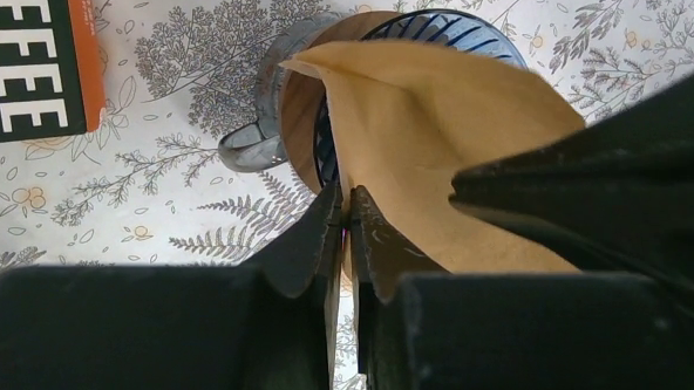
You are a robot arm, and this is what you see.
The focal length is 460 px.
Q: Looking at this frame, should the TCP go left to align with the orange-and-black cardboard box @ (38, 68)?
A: yes
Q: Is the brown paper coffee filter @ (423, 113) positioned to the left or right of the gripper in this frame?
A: right
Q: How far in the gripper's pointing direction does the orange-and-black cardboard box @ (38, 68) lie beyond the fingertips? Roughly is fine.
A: approx. 0.08 m
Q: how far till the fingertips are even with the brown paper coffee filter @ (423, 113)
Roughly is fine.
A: approx. 0.04 m
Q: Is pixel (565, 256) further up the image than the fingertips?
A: no
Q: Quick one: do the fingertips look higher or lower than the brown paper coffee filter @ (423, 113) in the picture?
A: lower
